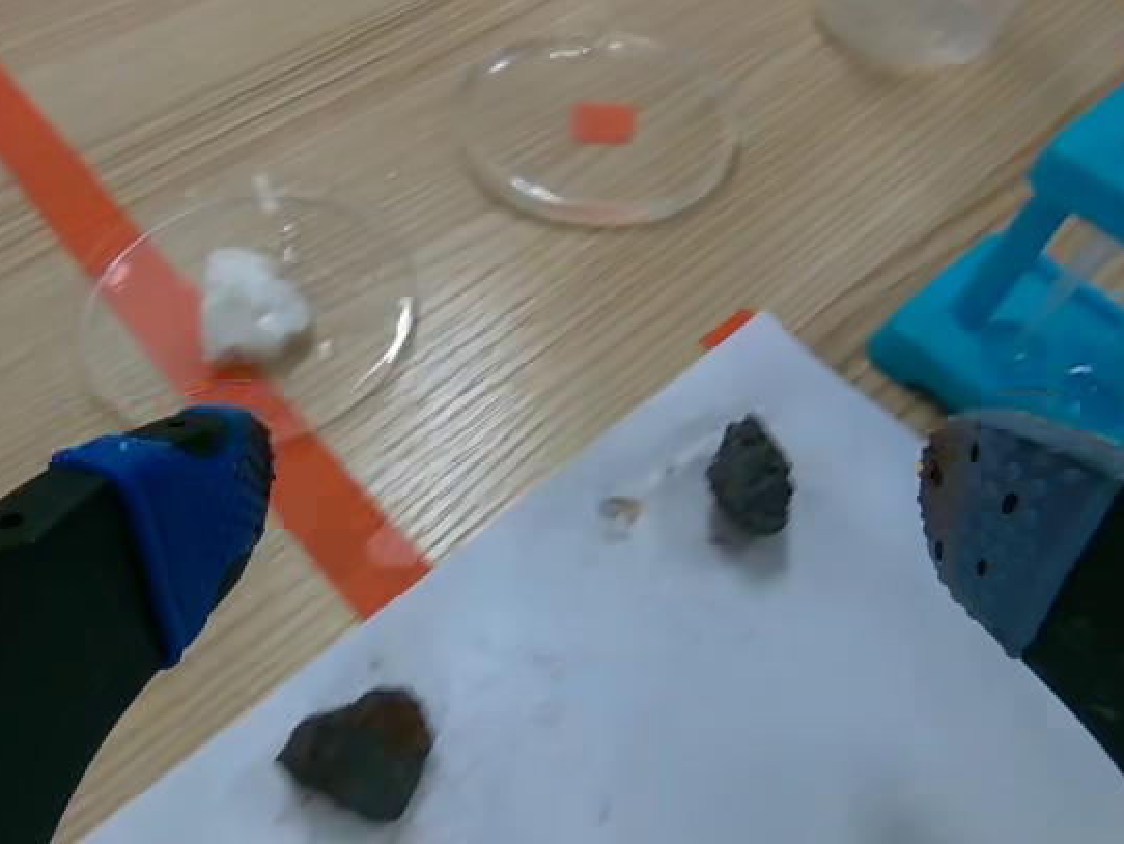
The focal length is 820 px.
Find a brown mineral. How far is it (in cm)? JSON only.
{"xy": [361, 745], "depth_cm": 14.9}
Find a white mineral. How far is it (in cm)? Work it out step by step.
Pixel: (251, 307)
Endpoints: (200, 306), (312, 306)
Span in the image = 312 - 200 = 112 px
Physical span ≈ 2.8 cm
Depth = focal length · physical span / span in the image = 820 · 2.8 / 112 = 20.5 cm
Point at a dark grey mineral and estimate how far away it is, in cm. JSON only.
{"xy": [747, 477], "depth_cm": 18.2}
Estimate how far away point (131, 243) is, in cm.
23.8
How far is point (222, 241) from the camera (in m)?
0.240
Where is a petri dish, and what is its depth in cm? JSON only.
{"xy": [598, 123], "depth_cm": 27.0}
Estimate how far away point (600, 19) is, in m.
0.301
